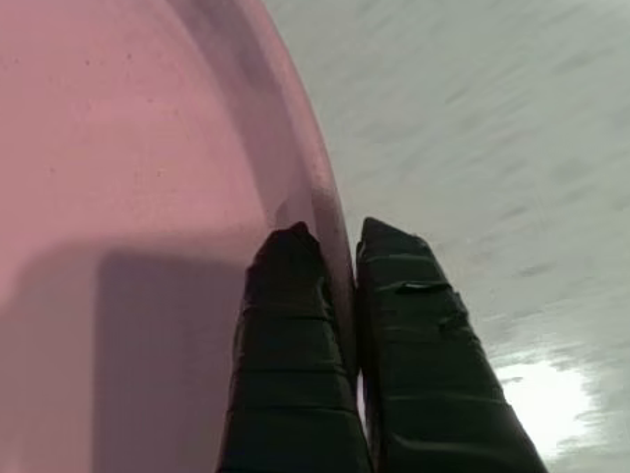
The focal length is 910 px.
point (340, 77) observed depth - 221 millimetres
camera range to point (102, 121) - 154 millimetres
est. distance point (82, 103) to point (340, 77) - 81 millimetres
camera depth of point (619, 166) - 213 millimetres
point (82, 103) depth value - 156 millimetres
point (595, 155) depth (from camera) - 214 millimetres
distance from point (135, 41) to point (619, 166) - 118 millimetres
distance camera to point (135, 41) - 152 millimetres
